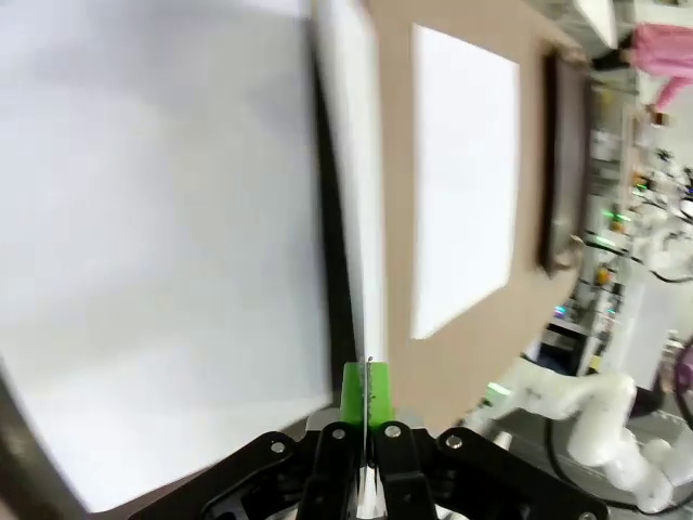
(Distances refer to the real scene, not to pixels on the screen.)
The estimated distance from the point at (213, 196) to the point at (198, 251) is 3.1 cm.
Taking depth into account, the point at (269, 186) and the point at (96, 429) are 17.5 cm apart.
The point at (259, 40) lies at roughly 18.8 cm from the camera.
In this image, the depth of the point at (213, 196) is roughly 20.0 cm.
